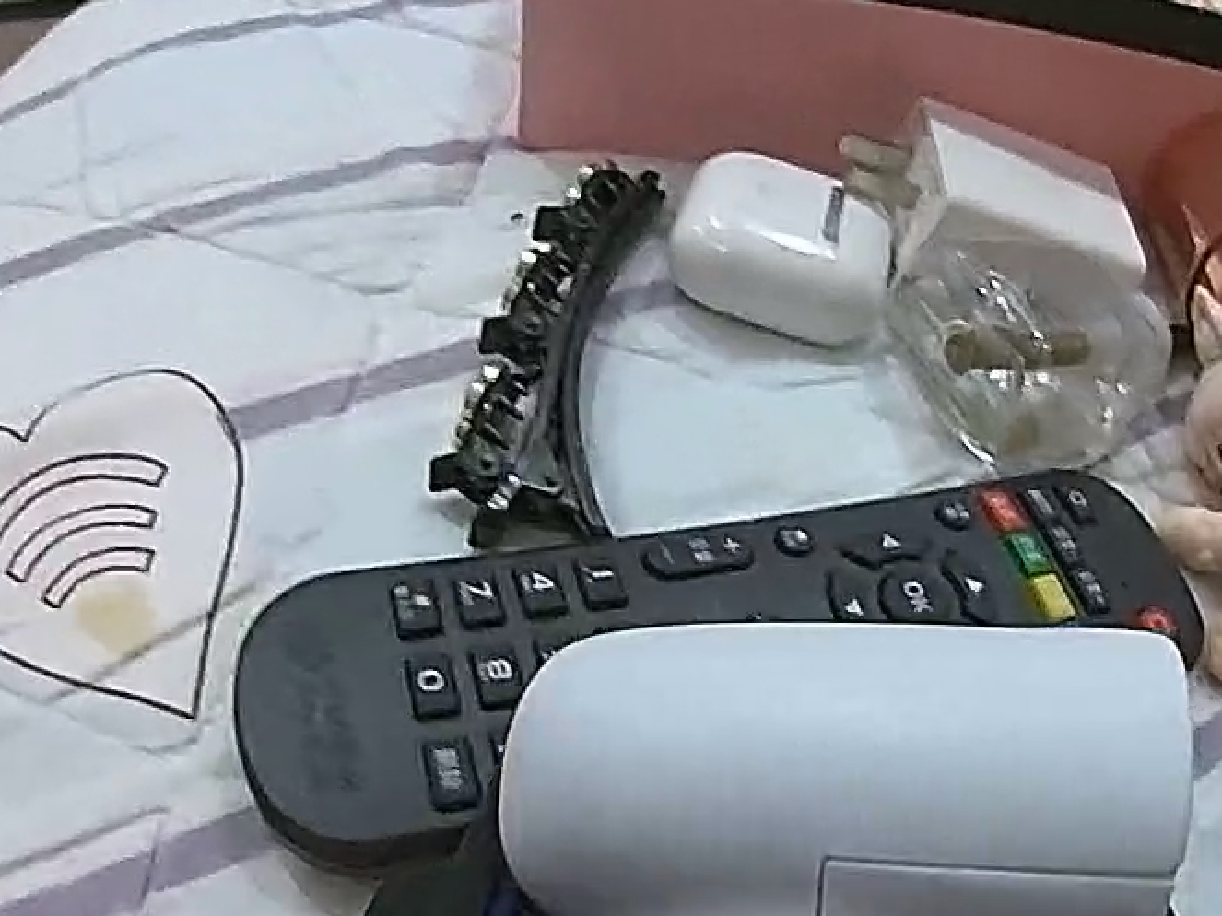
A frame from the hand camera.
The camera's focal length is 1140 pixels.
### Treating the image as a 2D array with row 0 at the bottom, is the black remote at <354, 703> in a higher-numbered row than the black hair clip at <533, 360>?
no

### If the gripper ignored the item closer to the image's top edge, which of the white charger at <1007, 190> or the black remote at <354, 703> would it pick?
the black remote

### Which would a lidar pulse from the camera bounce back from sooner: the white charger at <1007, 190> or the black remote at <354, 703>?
the black remote

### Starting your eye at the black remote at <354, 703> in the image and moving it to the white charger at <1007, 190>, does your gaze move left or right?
right

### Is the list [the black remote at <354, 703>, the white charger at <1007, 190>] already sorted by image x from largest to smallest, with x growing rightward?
no

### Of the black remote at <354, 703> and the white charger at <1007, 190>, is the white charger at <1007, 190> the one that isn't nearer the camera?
yes

